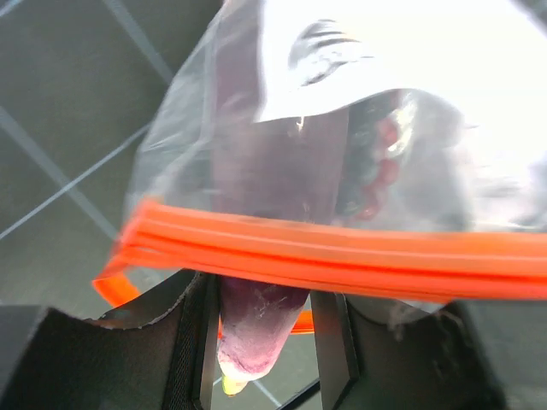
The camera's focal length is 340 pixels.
Tell me the distance between the spot at (208, 32) and the spot at (135, 120).
A. 18 centimetres
B. 8 centimetres
C. 4 centimetres
D. 2 centimetres
Answer:
B
In terms of distance from the camera, by what margin does the spot at (162, 272) exceed the spot at (38, 365)?
A. 25 centimetres
B. 39 centimetres
Answer:
A
If I'm looking through this camera, how far away is the spot at (208, 32)?
A. 36 centimetres
B. 16 centimetres
C. 11 centimetres
D. 24 centimetres
Answer:
D
What's the length of the vector from the spot at (38, 365) to the spot at (170, 293)?
A. 11 centimetres
B. 5 centimetres
Answer:
B
Is the spot at (163, 302) nearer to the camera than the spot at (113, 244), or the other way round?
A. the spot at (163, 302)
B. the spot at (113, 244)
Answer:
A
